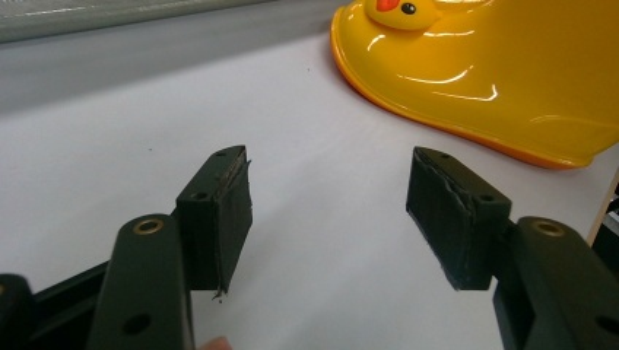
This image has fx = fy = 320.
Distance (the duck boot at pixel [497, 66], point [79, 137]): 10.2 inches.
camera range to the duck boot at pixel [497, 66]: 8.9 inches.
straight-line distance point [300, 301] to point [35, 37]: 7.2 inches.
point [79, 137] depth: 5.5 inches.
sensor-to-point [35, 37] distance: 6.3 inches.
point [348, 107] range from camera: 8.3 inches.
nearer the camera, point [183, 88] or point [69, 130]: Point [69, 130].
